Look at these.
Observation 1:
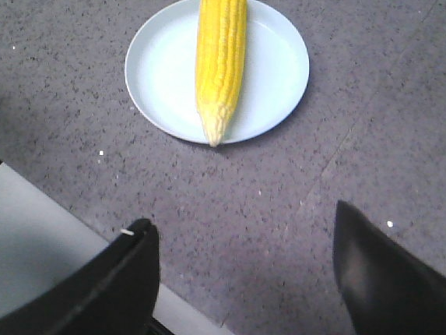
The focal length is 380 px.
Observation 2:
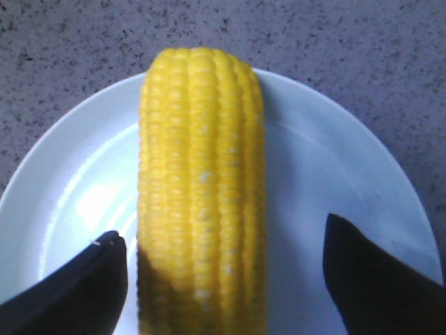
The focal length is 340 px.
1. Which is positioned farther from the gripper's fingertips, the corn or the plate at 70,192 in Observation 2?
plate
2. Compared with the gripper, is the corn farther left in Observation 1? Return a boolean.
true
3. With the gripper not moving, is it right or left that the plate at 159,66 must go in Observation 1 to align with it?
right
